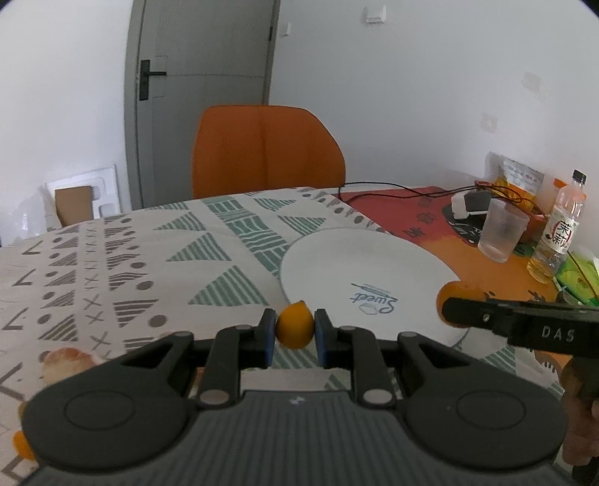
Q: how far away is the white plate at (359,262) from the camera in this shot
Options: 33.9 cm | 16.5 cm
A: 33.9 cm
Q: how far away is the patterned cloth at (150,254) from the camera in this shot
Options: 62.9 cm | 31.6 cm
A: 31.6 cm
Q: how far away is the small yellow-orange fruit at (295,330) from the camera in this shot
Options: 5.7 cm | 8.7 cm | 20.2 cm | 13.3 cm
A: 13.3 cm
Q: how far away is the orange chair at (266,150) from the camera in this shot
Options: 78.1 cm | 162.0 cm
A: 78.1 cm
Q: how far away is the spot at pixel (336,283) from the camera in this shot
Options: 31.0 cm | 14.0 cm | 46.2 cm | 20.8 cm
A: 31.0 cm
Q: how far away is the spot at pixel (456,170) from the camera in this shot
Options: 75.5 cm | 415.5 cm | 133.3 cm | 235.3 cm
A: 75.5 cm
